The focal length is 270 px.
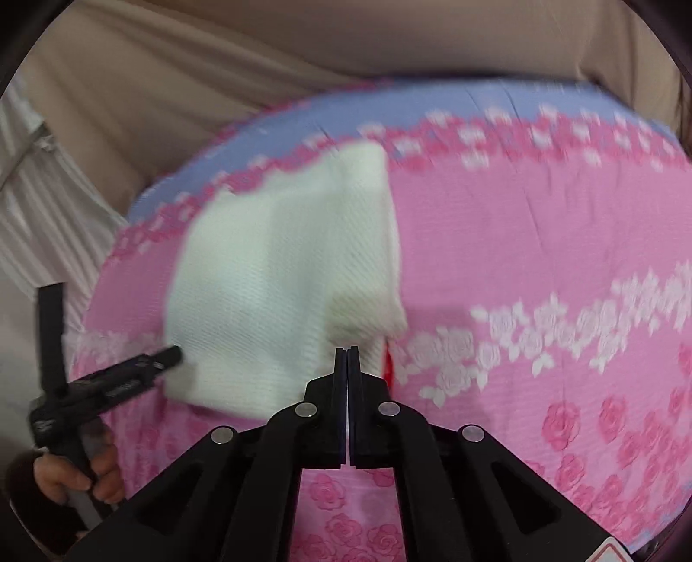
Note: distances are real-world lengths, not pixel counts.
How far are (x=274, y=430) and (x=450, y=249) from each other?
0.21 m

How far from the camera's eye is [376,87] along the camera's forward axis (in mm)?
413

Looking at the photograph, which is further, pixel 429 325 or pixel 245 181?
pixel 245 181

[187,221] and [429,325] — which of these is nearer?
[429,325]

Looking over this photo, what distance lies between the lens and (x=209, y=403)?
0.632 ft

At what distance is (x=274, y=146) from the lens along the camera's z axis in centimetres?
39.4

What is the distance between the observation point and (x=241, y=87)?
43.0 centimetres

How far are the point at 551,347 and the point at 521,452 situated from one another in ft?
0.28

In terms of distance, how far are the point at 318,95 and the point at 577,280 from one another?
576mm

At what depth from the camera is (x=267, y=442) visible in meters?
0.06

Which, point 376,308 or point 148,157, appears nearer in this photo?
point 376,308

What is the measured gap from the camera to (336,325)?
16.3cm

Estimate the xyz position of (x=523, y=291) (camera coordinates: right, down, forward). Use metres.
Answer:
(0.147, 0.001, 0.189)

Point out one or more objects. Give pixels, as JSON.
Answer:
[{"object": "garment", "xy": [277, 276]}]

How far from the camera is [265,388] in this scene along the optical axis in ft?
0.59

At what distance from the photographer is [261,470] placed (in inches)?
2.04

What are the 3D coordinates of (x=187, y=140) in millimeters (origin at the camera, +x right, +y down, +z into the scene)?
(-416, -389, 526)

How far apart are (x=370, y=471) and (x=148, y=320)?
0.36 meters
